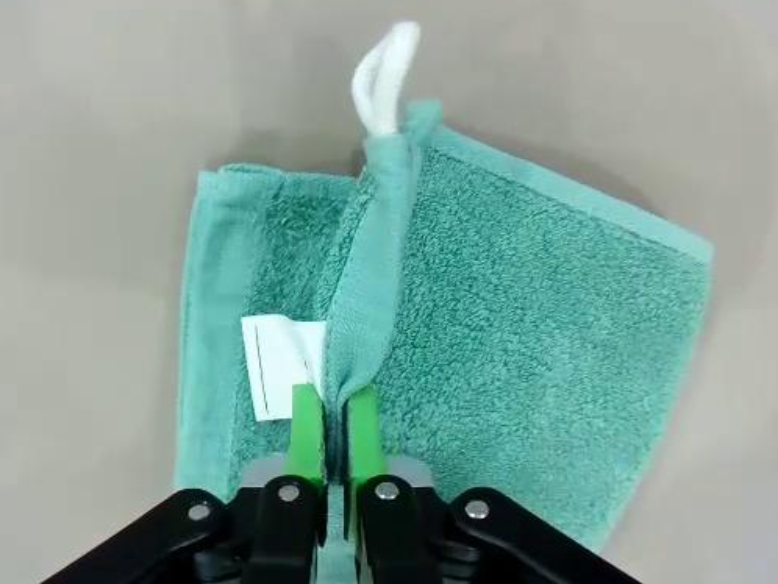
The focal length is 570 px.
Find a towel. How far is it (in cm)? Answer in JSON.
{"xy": [521, 309], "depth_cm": 16.2}
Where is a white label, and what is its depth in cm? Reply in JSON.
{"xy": [283, 348], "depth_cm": 14.3}
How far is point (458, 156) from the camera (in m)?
0.162
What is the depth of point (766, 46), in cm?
16.2
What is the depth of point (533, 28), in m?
0.165
